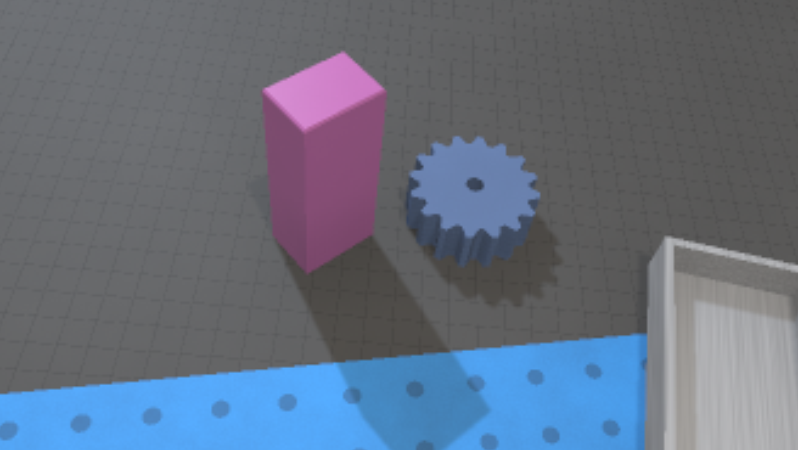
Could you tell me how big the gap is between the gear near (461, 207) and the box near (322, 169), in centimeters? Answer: 1.5
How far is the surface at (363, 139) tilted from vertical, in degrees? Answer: 0
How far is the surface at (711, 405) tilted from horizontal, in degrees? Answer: 0
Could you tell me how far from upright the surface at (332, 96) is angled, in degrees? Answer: 90
